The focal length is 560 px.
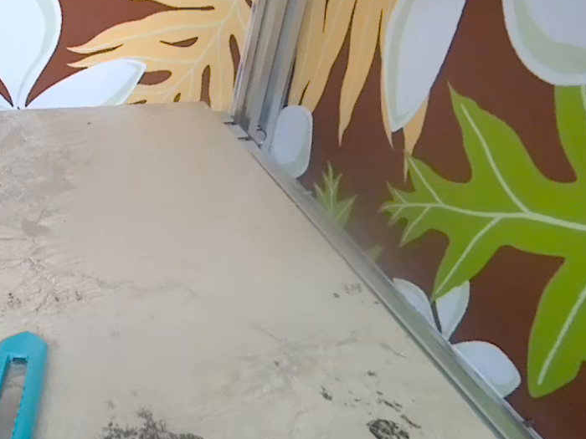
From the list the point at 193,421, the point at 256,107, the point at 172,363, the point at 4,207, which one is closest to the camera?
the point at 193,421

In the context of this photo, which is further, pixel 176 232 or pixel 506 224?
pixel 506 224

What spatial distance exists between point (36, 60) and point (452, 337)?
369 millimetres

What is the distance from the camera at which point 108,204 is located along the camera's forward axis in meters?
0.360

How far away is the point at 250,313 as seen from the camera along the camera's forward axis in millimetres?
316

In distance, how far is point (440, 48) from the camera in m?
0.413

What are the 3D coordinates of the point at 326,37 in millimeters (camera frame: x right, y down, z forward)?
(21, -139, 508)

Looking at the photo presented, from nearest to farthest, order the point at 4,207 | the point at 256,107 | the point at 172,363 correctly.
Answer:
the point at 172,363
the point at 4,207
the point at 256,107

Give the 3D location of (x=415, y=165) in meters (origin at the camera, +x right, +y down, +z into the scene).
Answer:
(0.075, -0.033, 0.440)

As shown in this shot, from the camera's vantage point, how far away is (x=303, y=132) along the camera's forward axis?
546 millimetres

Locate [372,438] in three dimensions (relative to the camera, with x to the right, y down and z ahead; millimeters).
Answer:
(31, 91, 273)

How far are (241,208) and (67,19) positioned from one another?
0.213 metres

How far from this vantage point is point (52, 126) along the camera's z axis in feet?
1.402

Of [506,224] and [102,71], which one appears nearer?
[506,224]

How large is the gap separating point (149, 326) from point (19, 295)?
0.235 ft

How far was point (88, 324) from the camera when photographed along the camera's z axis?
0.272m

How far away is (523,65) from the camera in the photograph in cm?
36.9

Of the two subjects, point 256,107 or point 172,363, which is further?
point 256,107

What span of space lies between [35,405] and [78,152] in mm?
233

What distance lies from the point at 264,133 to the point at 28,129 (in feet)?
0.768

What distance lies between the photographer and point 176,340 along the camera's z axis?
0.282 m

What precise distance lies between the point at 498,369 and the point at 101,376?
0.252 m

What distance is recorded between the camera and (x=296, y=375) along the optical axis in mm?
290
